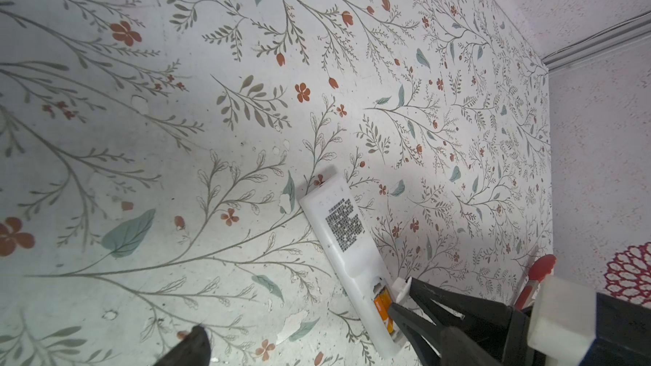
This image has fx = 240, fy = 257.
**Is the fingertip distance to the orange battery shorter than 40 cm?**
yes

